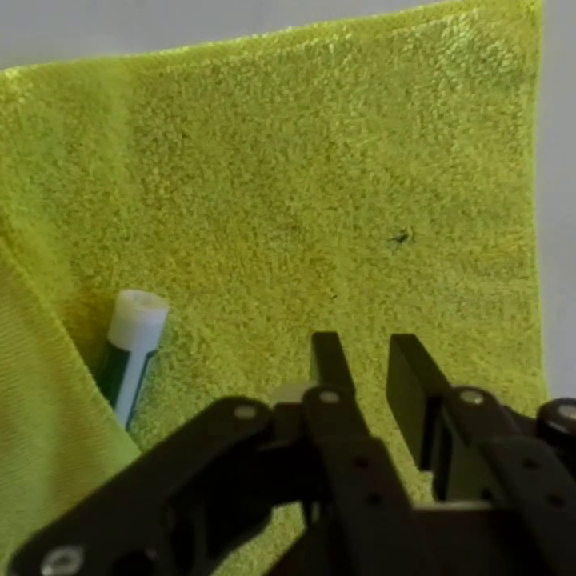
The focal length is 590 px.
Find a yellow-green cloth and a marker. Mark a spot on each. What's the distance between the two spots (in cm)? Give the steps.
Yellow-green cloth: pixel (278, 177), depth ~ 21.3 cm
Marker: pixel (140, 309), depth ~ 20.6 cm
Difference in the image plane ~ 6.8 cm
Depth difference = 21.3 - 20.6 = 0.7 cm
Distance = sqrt(difference in the image plane**2 + depth difference**2) = sqrt(6.8**2 + 0.7**2) = 6.8 cm
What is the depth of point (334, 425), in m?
0.116
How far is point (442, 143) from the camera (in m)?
0.218
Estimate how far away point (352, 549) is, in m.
0.076
